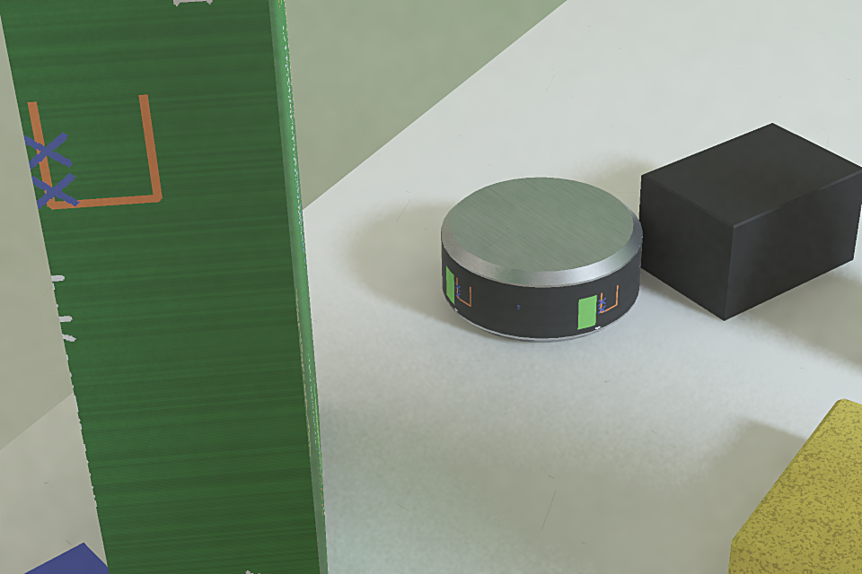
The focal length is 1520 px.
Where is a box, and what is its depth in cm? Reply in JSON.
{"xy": [749, 219], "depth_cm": 61.4}
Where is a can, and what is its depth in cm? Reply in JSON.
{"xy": [540, 259], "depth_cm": 61.5}
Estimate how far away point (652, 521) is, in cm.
53.5
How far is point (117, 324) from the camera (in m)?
0.33
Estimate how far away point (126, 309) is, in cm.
33.1
